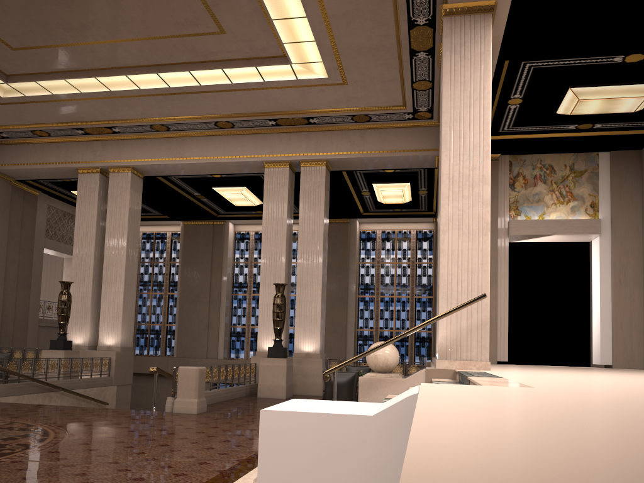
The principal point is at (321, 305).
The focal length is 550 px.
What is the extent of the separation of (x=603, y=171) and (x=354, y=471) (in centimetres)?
1338

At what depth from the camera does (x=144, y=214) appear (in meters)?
22.7

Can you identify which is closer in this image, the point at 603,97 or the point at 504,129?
the point at 603,97

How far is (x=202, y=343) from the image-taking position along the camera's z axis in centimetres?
2243

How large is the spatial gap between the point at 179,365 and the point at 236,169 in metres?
9.36

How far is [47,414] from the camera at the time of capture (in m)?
8.98

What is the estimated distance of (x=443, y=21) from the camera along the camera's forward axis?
839cm

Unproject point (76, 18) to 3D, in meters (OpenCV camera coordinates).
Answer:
(-4.77, -5.56, 10.76)

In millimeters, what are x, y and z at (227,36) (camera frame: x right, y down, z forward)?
(-1904, -5433, 11218)

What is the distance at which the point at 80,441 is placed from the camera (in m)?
6.58

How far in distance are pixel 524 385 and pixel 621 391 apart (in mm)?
642

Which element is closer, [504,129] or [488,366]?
[488,366]

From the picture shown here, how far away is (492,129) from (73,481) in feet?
38.8

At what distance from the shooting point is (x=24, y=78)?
13.1m

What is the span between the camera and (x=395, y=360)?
820 cm

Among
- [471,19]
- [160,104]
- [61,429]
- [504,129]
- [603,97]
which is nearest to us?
[61,429]

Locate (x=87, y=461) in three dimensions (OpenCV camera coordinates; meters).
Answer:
(-2.32, 1.55, 5.48)

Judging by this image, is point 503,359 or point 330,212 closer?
point 503,359

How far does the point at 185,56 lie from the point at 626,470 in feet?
42.3

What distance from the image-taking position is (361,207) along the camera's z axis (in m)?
20.5

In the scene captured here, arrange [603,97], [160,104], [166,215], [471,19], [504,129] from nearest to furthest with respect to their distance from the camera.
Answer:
[471,19] → [603,97] → [504,129] → [160,104] → [166,215]

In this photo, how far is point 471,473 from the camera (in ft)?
3.16

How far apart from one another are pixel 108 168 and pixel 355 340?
1085 cm
